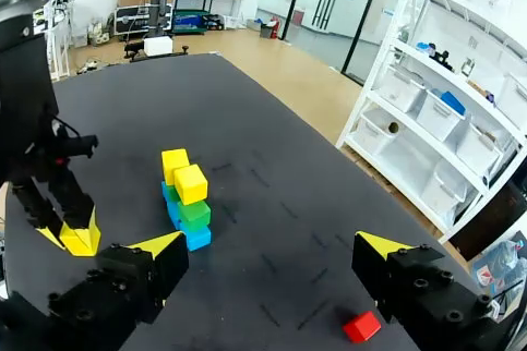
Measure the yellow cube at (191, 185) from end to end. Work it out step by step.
Physical size ≈ 3.9 cm
Endpoints: (186, 167), (196, 201)
Size in pixels = sqrt((196 - 186)^2 + (201 - 167)^2) = 35 px
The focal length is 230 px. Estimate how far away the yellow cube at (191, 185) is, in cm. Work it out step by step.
Distance from the camera = focal length * physical size / size in pixels = 230 * 3.9 / 35 = 25.6 cm
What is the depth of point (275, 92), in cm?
230.0
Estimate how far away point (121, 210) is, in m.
0.266
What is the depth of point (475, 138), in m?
0.992
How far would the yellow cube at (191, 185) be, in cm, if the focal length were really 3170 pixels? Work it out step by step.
Distance from the camera = focal length * physical size / size in pixels = 3170 * 3.9 / 35 = 353.2 cm
